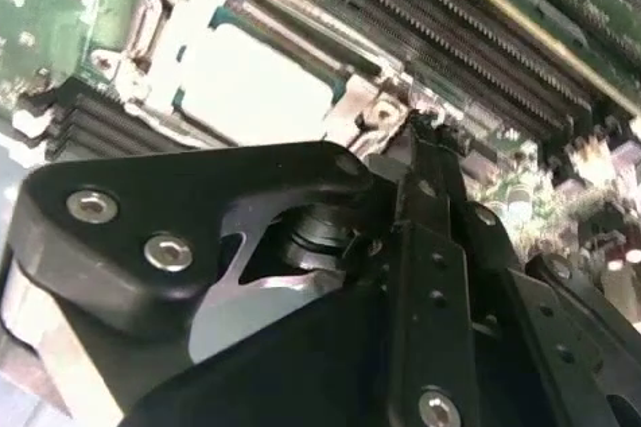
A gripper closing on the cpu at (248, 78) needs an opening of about two inches.
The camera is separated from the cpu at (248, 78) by six inches.
